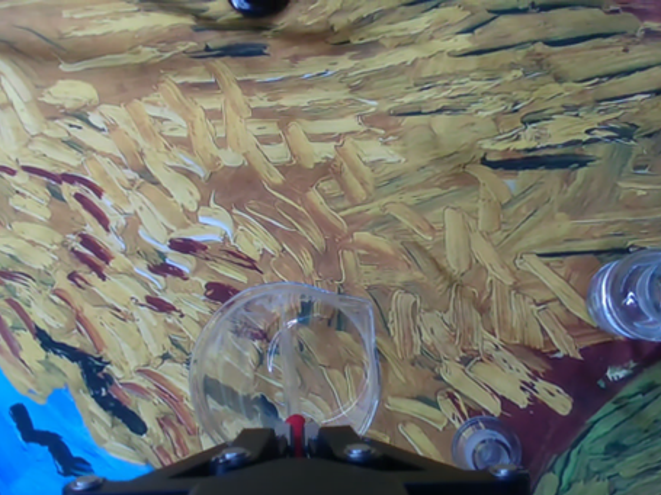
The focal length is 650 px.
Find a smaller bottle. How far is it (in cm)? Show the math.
Pixel: (657, 289)
Edges: (655, 250), (655, 340)
Span in the image = 340 - 250 = 90 px
Actual span: about 4.4 cm
Depth = focal length * actual span / span in the image = 650 * 4.4 / 90 = 31.8 cm
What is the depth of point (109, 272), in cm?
42.1
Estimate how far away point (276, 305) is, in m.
0.401
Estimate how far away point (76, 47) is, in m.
0.438
